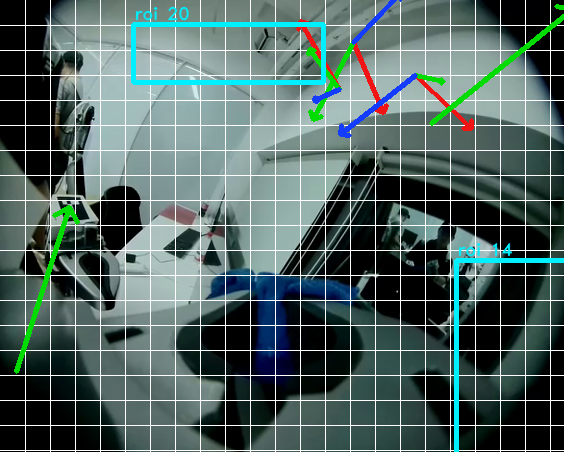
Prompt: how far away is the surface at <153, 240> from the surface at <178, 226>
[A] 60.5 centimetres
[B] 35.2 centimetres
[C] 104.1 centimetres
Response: [B]

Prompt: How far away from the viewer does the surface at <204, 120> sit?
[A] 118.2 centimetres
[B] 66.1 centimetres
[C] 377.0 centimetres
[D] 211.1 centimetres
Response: [A]

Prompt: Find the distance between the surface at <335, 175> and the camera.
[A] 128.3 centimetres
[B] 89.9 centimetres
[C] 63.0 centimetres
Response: [C]

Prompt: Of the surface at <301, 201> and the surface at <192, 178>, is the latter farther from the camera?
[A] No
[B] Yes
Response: [B]

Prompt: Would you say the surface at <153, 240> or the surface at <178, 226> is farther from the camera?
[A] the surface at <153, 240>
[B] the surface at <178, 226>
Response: [B]

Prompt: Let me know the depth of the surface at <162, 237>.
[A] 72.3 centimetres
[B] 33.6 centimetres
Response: [A]

